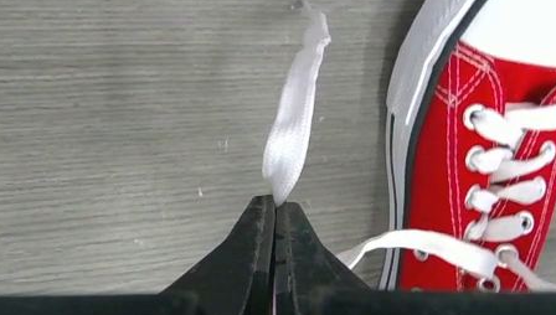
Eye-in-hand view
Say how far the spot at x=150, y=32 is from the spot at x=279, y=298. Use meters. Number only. 0.149
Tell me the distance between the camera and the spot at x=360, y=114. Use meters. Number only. 0.240
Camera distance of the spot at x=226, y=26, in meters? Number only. 0.212
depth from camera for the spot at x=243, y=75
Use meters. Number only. 0.220
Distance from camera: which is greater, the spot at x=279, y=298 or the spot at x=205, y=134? spot at x=205, y=134
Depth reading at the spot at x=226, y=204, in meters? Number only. 0.232
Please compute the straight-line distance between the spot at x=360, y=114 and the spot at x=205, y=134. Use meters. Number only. 0.070
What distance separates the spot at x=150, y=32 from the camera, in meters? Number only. 0.204
